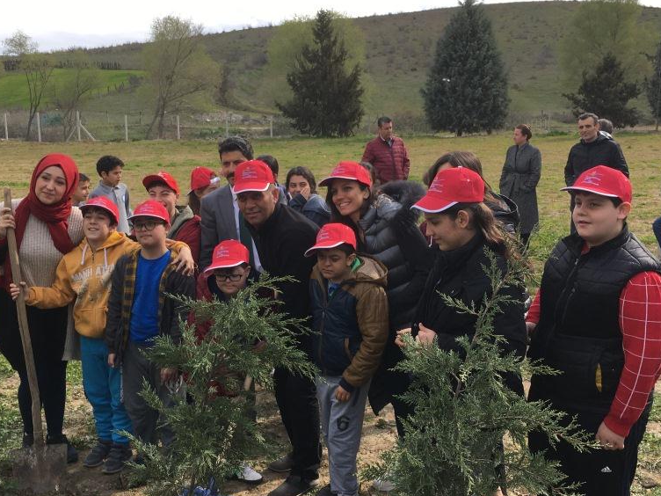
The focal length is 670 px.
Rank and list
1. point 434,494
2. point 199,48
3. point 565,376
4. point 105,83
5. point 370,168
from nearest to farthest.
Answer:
point 434,494
point 565,376
point 370,168
point 199,48
point 105,83

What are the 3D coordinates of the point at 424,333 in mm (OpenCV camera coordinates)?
(424, 385, 3020)

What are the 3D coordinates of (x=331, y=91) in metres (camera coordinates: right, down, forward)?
(0.07, -9.21, 39.36)

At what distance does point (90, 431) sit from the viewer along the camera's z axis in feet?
16.7

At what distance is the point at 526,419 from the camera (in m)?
2.41

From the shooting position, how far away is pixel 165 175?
535 centimetres

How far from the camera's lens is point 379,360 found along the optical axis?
146 inches

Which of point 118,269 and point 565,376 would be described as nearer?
point 565,376

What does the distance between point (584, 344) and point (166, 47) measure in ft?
152

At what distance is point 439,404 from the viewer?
2.45 meters

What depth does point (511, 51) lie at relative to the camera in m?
79.3

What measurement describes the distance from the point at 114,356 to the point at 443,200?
7.92 ft

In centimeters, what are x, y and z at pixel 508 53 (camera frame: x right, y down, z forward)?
(2078, -2276, 7889)

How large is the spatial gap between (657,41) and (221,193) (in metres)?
54.9

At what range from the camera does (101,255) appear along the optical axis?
4327 millimetres

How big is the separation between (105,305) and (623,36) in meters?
55.4

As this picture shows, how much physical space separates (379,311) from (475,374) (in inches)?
43.1

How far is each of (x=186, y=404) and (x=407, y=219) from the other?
167 centimetres

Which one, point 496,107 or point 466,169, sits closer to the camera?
point 466,169

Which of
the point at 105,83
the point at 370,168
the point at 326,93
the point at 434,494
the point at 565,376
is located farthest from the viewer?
the point at 105,83

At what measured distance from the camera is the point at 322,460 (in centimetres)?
466

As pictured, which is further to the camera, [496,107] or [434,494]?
[496,107]

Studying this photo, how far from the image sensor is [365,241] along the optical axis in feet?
13.2
